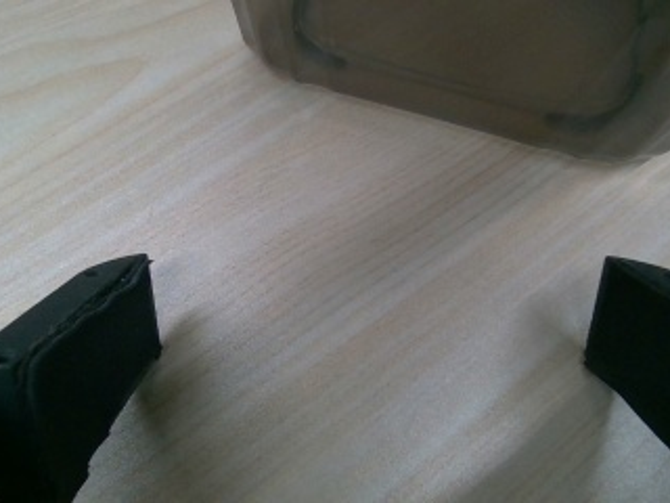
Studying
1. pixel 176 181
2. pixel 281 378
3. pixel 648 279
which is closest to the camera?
pixel 648 279

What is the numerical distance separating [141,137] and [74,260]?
3.9 cm

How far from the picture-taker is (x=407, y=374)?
0.102 metres

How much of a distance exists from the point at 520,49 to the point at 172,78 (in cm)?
10.7

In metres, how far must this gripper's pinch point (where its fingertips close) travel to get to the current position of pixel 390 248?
0.010

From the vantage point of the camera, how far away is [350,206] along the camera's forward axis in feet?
0.392

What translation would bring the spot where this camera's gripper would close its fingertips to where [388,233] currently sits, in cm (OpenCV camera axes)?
(0.5, -1.2, 0.3)

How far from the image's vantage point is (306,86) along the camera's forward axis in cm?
13.6

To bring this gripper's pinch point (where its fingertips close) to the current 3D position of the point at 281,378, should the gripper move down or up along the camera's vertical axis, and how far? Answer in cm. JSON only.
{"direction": "down", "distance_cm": 2.1}

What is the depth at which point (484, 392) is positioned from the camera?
0.330 ft

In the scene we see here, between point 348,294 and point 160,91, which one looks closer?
point 348,294

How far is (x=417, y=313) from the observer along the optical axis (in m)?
0.108

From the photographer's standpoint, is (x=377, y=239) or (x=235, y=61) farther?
(x=235, y=61)

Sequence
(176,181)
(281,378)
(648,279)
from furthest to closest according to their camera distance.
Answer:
1. (176,181)
2. (281,378)
3. (648,279)

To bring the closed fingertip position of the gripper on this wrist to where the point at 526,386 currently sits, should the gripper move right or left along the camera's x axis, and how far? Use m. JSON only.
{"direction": "right", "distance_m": 0.034}

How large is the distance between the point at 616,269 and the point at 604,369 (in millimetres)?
22

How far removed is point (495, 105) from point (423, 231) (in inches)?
1.81

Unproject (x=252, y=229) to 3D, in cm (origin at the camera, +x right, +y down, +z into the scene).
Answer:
(-2.1, -0.6, 11.6)

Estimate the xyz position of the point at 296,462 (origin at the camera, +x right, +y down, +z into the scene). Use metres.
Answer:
(-0.008, 0.044, 0.094)

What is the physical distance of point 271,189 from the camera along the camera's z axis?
12.1 cm

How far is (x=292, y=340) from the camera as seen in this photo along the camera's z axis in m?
0.104

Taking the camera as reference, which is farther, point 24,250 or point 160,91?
point 160,91

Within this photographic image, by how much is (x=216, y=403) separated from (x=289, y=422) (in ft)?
0.054

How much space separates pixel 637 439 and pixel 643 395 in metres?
0.026

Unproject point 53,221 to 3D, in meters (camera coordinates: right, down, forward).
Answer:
(-0.073, -0.008, 0.116)

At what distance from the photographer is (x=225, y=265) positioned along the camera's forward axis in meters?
0.112

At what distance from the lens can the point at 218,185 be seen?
0.121 metres
